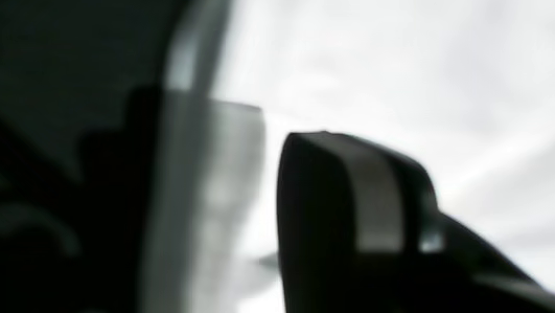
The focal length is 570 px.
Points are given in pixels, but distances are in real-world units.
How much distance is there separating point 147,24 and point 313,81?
0.154 feet

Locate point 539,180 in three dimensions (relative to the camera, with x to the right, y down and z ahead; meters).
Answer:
(0.072, 0.008, 0.185)

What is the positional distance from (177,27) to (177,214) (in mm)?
49

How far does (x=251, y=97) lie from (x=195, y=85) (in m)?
0.01

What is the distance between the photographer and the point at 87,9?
14.0cm

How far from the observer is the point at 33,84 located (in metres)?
0.14

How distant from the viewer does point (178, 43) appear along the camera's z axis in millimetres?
150

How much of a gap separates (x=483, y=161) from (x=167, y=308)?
99 mm

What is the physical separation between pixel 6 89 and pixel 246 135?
0.06 m

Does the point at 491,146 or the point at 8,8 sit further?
the point at 491,146

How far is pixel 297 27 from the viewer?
0.16 metres

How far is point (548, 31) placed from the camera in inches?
7.26

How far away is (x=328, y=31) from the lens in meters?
0.16

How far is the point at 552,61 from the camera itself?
185mm

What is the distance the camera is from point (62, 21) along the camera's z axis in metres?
0.14

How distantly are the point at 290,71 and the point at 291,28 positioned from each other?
11 millimetres

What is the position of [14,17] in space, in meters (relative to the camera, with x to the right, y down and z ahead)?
(-0.064, -0.035, 0.133)

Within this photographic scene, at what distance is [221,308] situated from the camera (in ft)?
0.50

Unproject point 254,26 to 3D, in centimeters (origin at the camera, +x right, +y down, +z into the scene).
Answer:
(-0.7, -3.3, 15.3)
